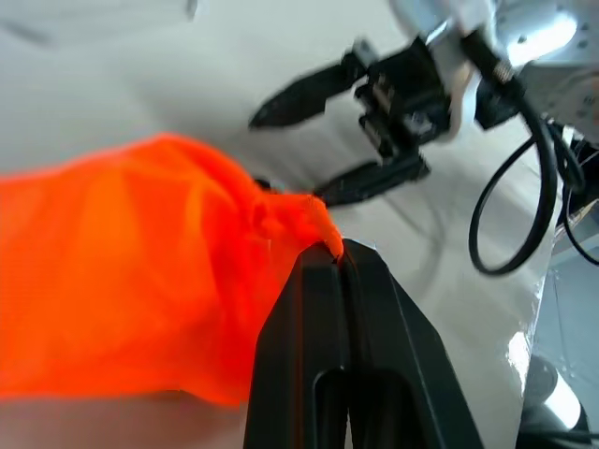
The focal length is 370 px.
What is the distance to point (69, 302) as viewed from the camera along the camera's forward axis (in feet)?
0.447

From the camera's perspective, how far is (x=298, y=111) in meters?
0.232

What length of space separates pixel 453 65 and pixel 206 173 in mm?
139

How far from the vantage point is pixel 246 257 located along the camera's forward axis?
13.2 cm

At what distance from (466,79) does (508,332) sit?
0.571 ft

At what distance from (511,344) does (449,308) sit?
0.054 meters

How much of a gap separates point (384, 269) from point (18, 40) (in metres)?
0.242

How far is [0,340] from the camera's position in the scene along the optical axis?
0.130m

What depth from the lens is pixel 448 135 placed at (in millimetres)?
215

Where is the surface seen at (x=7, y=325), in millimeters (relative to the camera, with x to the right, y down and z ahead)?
(-105, 37, 132)

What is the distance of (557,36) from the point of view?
21.1 centimetres

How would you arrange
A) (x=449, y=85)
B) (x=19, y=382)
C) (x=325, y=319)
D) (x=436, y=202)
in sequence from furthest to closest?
(x=436, y=202)
(x=449, y=85)
(x=19, y=382)
(x=325, y=319)

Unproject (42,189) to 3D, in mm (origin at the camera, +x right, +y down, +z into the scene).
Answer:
(-103, -14, 147)

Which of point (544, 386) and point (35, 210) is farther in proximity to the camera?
point (544, 386)

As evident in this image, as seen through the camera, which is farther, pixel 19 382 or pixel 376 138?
pixel 376 138

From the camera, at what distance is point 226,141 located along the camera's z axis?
0.757 feet

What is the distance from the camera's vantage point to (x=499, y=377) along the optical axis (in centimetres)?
22.9
